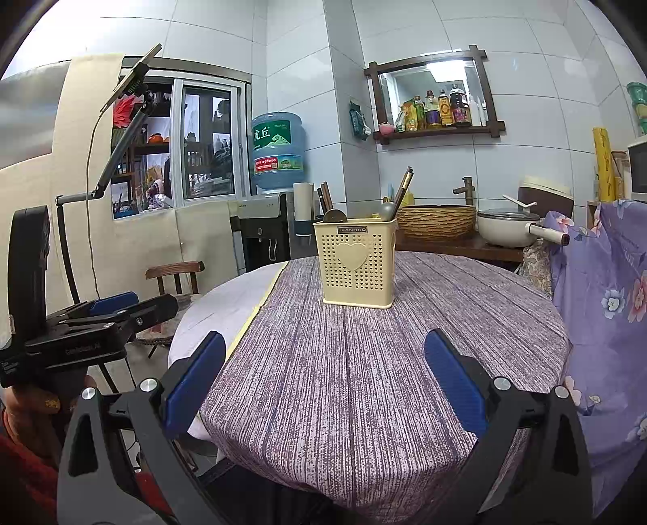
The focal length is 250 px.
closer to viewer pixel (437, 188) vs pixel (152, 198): pixel (152, 198)
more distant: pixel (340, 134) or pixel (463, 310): pixel (340, 134)
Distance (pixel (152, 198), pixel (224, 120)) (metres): 0.590
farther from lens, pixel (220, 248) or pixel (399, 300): pixel (220, 248)
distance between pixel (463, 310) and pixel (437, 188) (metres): 1.060
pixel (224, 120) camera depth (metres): 1.165
